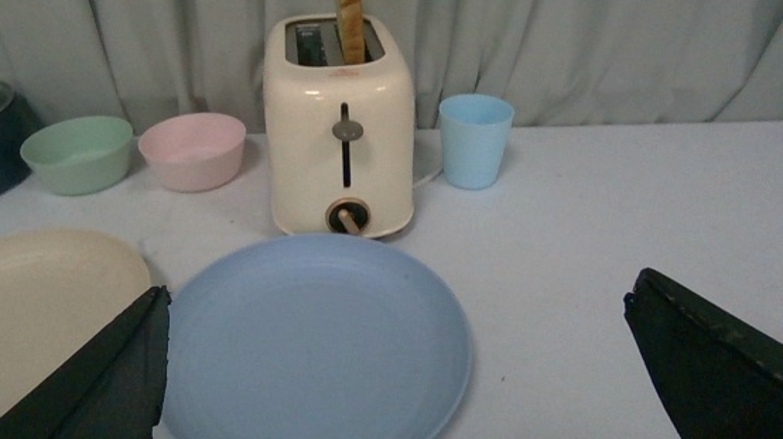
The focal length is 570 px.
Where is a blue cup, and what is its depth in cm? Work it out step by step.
Location: (469, 113)
Edge pixels: (477, 95), (477, 188)
Apparent size = 188 - 95 = 93 px
Real size ~ 10.6 cm
Depth = focal length * real size / apparent size = 570 * 10.6 / 93 = 65.0 cm
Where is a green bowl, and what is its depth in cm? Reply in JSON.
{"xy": [81, 164], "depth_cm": 58.6}
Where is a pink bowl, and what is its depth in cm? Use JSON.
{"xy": [197, 167], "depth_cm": 59.0}
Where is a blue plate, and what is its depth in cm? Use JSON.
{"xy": [320, 355], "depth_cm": 41.1}
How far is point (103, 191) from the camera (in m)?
0.617
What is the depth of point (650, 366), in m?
0.091
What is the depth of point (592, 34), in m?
0.650
